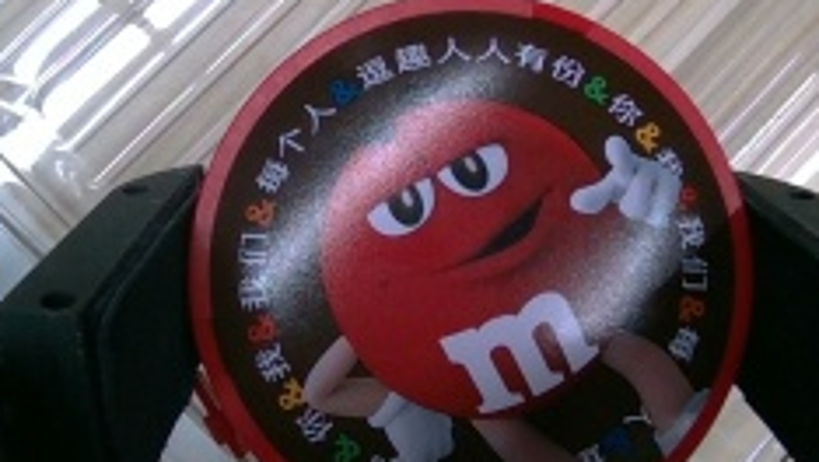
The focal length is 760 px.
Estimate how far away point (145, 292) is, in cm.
7.6
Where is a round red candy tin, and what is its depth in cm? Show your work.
Location: (474, 239)
Edge pixels: (194, 274), (750, 274)
Span in pixels = 750 − 194 = 556 px
True span ≈ 6.0 cm
Depth = focal length × true span ÷ span in pixels = 760 × 6.0 ÷ 556 = 8.2 cm
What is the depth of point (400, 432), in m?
0.078
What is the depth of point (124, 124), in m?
0.167
